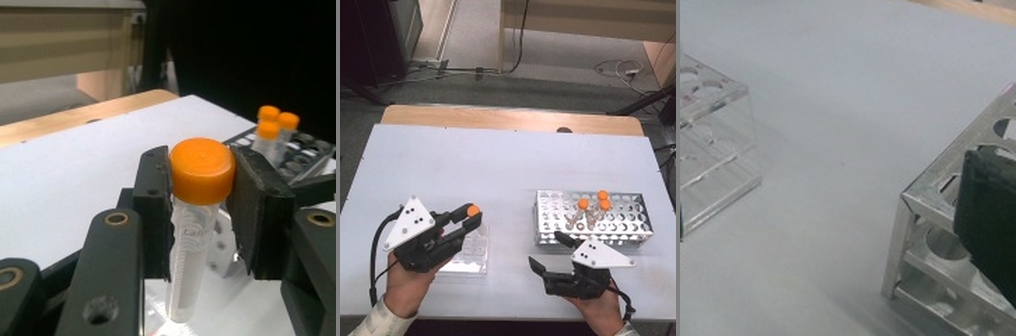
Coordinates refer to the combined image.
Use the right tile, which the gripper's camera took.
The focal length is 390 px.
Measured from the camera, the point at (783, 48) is 15 inches away.
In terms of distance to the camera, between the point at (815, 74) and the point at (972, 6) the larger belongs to the point at (972, 6).
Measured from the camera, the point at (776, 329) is 7 inches away.
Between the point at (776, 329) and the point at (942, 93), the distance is 9 inches.
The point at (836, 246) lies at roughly 8 inches from the camera.
